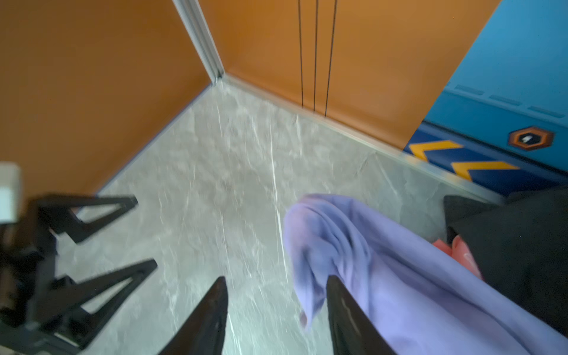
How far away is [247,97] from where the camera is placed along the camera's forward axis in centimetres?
59.1

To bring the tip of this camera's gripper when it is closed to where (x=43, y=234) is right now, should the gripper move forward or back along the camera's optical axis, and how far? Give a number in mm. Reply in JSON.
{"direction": "forward", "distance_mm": 96}

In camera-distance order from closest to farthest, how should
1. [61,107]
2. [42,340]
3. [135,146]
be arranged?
[42,340] < [61,107] < [135,146]

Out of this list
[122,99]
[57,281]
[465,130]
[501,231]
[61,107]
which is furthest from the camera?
[122,99]

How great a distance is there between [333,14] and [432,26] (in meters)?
0.150

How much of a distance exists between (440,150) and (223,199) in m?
0.468

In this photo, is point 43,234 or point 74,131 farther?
point 74,131

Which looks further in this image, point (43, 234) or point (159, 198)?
point (159, 198)

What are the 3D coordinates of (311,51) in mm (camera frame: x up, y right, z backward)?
(238, 72, -419)

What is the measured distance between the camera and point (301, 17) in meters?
0.379

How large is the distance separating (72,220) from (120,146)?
0.423 metres

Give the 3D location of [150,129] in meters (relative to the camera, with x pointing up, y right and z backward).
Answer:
(0.121, -0.389, -0.609)

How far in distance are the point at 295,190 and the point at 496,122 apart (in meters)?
0.346

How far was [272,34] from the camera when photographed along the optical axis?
448mm

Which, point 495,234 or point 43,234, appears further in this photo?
point 495,234

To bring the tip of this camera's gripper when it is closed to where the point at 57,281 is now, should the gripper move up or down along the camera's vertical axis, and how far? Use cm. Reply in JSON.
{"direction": "down", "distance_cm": 4.8}

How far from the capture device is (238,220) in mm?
424

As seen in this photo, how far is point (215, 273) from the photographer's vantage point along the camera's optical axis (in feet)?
1.259

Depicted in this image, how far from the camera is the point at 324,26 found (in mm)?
364

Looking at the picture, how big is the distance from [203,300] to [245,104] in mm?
555

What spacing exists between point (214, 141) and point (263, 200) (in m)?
0.215

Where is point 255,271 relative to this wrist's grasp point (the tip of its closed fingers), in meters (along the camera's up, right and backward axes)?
(-0.125, -0.041, -0.280)

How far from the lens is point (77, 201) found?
0.696 feet

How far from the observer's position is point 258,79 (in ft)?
1.992

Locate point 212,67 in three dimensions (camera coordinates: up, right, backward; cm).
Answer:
(32.7, -21.8, -66.7)

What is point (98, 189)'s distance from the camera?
563mm

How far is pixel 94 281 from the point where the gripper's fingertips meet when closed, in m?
0.168
